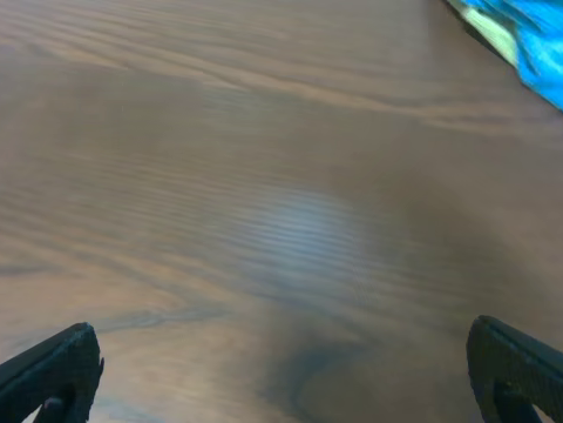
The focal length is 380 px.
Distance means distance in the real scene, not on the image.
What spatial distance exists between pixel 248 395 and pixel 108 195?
6.04 inches

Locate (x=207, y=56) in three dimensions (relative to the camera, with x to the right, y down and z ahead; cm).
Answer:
(-6.5, -13.5, 32.9)

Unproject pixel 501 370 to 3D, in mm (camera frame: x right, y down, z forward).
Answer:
(44, 32, 77)

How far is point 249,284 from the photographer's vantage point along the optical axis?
0.222m

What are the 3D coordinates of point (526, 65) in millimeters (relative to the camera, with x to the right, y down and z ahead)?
(209, -125, 325)

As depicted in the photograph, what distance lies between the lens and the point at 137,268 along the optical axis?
0.732 ft

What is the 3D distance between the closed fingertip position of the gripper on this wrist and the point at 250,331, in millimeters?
118

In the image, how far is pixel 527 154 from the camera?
0.938 feet

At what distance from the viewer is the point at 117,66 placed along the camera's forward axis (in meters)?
0.317

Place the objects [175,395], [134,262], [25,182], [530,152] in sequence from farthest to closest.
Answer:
[530,152] > [25,182] > [134,262] > [175,395]

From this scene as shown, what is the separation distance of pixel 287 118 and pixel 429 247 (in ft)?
0.461

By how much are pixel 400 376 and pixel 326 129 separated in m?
0.176

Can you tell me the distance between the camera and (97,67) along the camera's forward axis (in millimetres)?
315

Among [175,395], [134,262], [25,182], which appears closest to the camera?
[175,395]

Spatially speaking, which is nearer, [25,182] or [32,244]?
[32,244]

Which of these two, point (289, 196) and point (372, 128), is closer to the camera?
point (289, 196)

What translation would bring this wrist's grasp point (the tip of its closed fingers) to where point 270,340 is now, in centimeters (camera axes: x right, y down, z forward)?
(-0.4, 3.5, 11.1)

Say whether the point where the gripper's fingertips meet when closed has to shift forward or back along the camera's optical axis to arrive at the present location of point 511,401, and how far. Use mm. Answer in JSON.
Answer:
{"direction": "back", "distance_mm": 19}

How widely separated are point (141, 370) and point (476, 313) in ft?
0.616

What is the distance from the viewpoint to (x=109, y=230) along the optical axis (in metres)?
0.235

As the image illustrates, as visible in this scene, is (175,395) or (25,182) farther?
(25,182)

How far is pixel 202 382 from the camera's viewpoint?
0.632ft

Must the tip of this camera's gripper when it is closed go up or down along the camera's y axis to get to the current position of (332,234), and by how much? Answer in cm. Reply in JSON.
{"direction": "up", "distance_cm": 2.0}

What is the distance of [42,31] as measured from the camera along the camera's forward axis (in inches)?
13.30

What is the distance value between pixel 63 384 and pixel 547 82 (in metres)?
0.379

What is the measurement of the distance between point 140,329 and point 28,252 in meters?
0.088

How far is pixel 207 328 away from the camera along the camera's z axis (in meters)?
0.207
